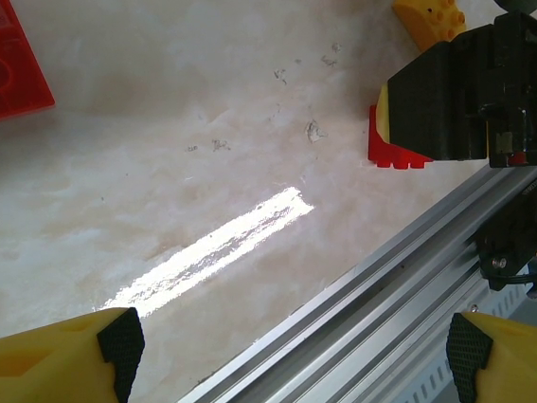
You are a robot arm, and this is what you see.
required vertical end effector shift to the yellow lego, wrist frame (inches; use signs: + is down): -3.0
the aluminium rail observed depth (inches): 11.7
the aluminium rail offset from gripper (L/R) (inches; count right as positive): +3.1
the yellow lego lateral offset from jaws (inches; count right as positive): +3.6
TCP approach offset of the yellow lego (inches): 8.4
